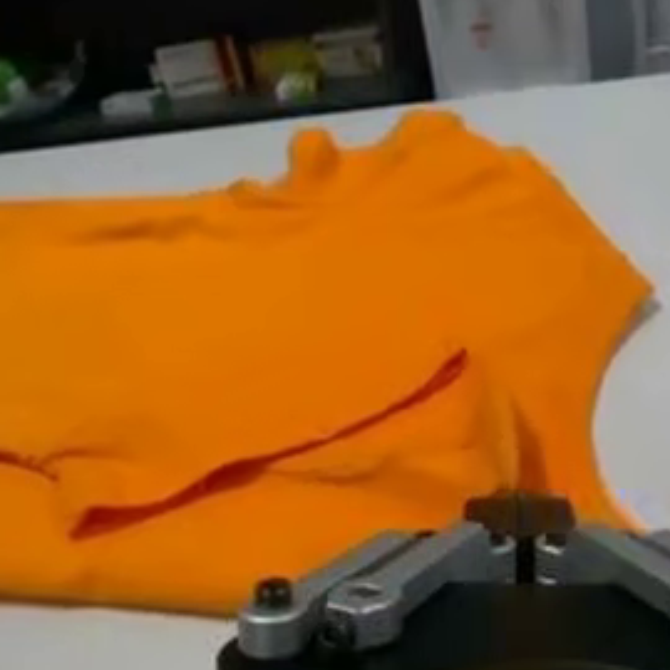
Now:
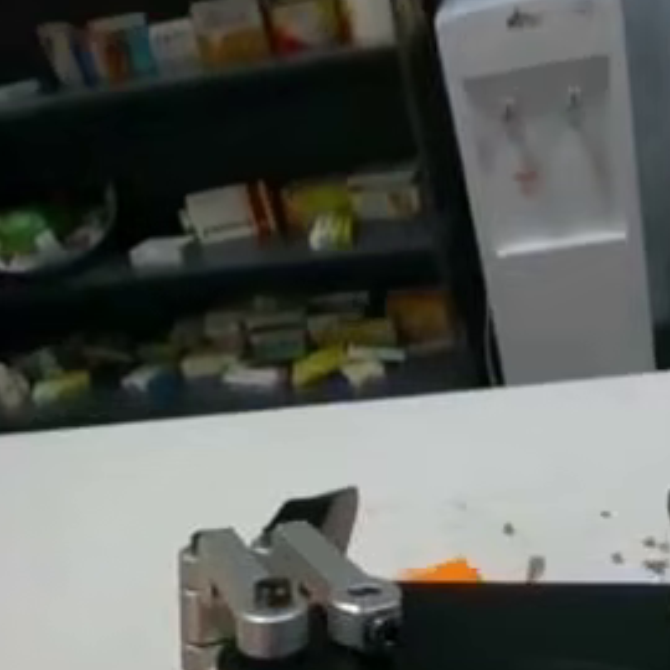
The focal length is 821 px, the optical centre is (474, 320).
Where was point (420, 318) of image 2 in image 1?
hidden
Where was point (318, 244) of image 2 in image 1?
[284, 95]
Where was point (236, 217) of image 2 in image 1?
[205, 72]
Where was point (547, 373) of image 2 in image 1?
hidden
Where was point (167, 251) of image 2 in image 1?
[137, 102]
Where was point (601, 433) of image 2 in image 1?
[496, 119]
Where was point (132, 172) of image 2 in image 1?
[101, 26]
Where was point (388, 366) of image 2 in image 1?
hidden
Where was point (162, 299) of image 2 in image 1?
hidden
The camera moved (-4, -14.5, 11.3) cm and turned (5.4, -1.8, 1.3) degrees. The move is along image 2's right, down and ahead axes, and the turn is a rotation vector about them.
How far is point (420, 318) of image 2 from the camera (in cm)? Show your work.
In image 1: hidden, so can't triangulate
Estimated depth: about 189.0 cm
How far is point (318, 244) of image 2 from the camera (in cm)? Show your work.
In image 1: (284, 95)
Lens distortion: small
Without the rotation = (284, 95) rotated by (-5.4, 1.8, -1.3) degrees = (311, 181)
Shift in y = 181 - 244 = -63 px
Pixels from centre = 181 - 320 = -139 px
Depth = (focal length * move down - pixels from centre * move ahead) / shift = (821 * (-14.5) - (-139) * 11.3) / (-63) = (-11904.5 - (-1570.7)) / (-63) = -10333.8 / (-63) = 164.0 cm
